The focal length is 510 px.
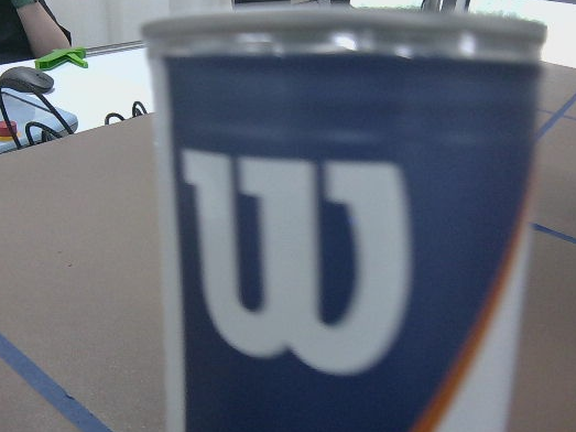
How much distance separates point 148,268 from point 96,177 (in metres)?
0.16

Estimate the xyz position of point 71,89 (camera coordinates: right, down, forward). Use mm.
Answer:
(-440, -256, 1020)

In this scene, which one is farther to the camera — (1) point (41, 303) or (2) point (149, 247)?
(2) point (149, 247)

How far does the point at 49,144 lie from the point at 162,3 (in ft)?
6.06

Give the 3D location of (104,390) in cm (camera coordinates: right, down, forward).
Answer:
(-10.1, 9.6, 27.7)

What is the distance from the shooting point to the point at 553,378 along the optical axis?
1.046ft

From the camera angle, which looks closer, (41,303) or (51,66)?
(41,303)

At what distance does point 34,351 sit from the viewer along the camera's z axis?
29.6 centimetres

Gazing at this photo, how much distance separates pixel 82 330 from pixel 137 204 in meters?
0.16

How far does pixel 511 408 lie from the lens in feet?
0.97

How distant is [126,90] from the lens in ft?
3.42

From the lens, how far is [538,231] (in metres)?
0.48

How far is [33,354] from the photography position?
293 millimetres

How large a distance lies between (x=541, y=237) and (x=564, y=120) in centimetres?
39.4

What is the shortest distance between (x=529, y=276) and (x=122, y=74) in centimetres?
98.9

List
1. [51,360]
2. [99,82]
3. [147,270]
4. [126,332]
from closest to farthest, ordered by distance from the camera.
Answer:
[51,360] < [126,332] < [147,270] < [99,82]

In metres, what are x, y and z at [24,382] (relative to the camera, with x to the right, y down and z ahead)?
(-0.146, 0.092, 0.276)

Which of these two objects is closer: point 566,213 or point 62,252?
point 62,252

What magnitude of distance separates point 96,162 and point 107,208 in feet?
0.32

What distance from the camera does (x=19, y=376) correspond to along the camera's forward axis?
279mm

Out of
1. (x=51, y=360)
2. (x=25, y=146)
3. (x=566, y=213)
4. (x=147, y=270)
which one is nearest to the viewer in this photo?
(x=51, y=360)

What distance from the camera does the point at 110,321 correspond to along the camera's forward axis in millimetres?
324

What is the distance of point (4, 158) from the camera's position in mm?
506
